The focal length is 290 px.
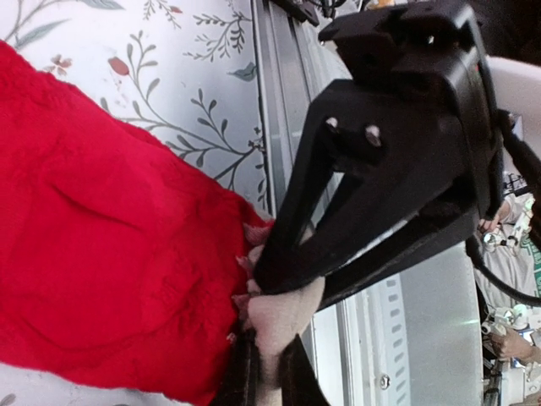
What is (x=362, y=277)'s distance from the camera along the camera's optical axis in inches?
3.66

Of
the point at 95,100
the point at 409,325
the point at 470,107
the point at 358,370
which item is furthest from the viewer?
the point at 409,325

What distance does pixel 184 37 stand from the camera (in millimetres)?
128

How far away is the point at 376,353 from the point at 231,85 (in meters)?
0.18

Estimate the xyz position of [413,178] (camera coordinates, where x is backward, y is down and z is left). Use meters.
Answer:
(-0.070, -0.006, -0.039)

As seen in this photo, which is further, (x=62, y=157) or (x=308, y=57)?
(x=308, y=57)

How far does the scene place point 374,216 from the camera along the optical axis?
0.07 m

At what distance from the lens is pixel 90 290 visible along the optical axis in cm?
6.0

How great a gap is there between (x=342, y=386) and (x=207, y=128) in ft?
0.47

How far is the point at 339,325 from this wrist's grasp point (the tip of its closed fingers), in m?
0.06

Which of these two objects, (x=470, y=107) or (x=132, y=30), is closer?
(x=470, y=107)

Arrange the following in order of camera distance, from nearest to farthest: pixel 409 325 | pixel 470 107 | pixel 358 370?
1. pixel 470 107
2. pixel 358 370
3. pixel 409 325

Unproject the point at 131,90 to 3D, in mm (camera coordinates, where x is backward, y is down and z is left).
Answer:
(-100, -43, 54)

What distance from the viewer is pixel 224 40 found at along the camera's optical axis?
150 millimetres

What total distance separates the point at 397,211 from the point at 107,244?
79 mm

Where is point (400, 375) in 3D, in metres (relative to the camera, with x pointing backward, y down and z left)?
(-0.165, 0.126, -0.095)

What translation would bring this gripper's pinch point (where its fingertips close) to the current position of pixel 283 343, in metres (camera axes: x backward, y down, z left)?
(0.015, -0.009, -0.004)

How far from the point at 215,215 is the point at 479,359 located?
1.931ft

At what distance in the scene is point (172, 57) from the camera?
0.393ft

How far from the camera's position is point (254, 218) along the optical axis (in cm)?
10.9

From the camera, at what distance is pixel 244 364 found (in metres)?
0.07

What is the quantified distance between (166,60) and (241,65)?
0.05 metres

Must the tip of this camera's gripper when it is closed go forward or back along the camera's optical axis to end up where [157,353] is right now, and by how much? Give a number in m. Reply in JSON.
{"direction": "back", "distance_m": 0.024}

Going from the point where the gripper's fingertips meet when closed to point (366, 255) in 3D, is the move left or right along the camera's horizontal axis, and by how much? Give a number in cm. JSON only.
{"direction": "right", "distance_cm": 3.3}

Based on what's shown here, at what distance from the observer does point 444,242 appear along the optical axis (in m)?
0.09

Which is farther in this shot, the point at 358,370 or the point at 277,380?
the point at 358,370

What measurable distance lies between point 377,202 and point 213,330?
2.36 inches
